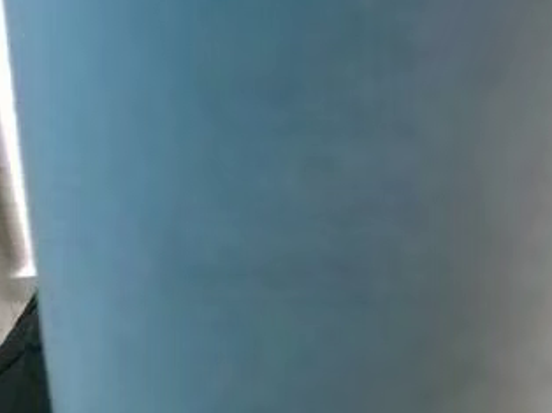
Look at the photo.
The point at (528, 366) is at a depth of 5.5 cm.
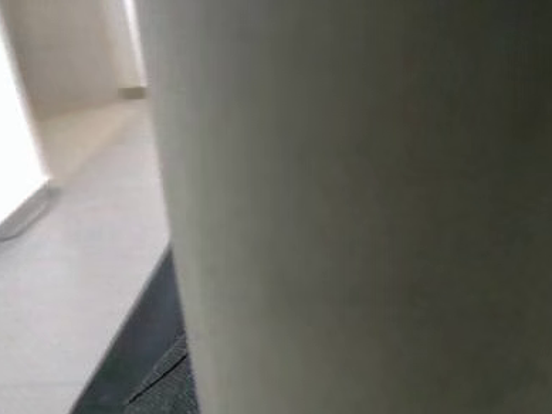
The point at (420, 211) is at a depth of 4.5 cm.
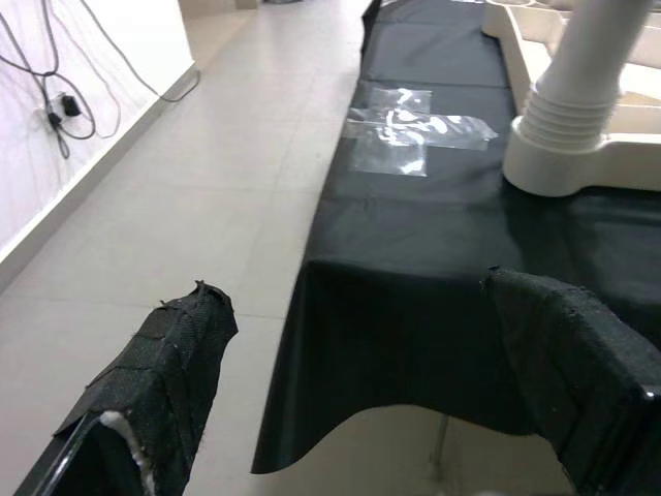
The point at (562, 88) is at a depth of 22.6 cm.
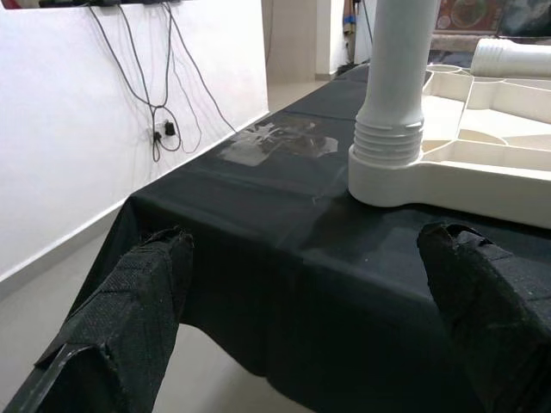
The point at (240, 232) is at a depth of 22.2 cm.
